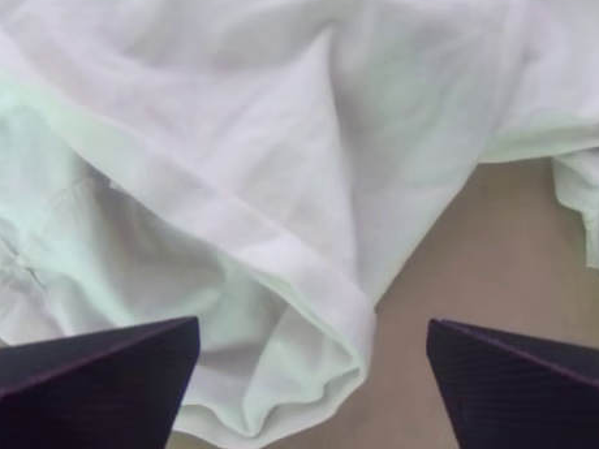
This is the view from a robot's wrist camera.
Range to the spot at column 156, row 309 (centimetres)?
about 14.7 cm
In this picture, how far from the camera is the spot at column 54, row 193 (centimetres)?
about 14.3 cm
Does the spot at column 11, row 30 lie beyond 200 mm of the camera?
no
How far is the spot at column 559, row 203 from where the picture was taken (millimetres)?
about 214 mm
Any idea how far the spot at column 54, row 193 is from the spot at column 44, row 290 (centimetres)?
about 3.6 cm
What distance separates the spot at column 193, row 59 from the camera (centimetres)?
about 14.3 cm
